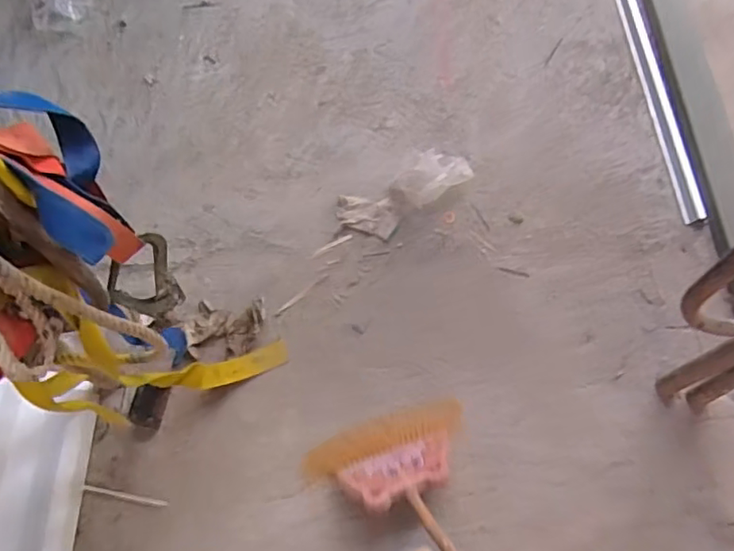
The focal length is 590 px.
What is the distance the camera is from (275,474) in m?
1.18

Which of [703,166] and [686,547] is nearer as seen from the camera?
[686,547]

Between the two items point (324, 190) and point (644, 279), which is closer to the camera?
point (644, 279)

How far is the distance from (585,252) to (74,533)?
1.23 meters

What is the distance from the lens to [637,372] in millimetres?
1243

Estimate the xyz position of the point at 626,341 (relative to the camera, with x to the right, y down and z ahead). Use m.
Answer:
(0.565, 0.144, 1.277)

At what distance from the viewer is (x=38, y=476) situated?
1129 millimetres

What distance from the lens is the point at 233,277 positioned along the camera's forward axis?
1.37 m

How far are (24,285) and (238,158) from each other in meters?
0.99

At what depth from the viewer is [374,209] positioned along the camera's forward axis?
4.666 ft

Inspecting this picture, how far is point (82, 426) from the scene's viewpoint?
1.20 metres

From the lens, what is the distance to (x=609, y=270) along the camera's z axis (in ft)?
4.42

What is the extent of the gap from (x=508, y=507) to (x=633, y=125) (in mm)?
1024

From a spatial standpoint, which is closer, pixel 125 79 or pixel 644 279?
pixel 644 279

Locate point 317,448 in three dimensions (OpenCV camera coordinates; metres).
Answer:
(-0.101, 0.352, 1.197)

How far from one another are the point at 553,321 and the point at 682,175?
20.51 inches

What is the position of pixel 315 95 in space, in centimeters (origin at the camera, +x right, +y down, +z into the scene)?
(-14.4, -50.3, 164.0)

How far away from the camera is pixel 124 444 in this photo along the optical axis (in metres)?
1.21

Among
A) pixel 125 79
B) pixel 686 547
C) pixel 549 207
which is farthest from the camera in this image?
pixel 125 79

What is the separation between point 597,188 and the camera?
58.33 inches

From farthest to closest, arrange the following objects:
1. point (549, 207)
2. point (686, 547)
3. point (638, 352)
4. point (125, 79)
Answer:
point (125, 79), point (549, 207), point (638, 352), point (686, 547)

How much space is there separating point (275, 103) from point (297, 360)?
748 millimetres

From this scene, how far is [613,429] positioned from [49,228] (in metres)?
1.08
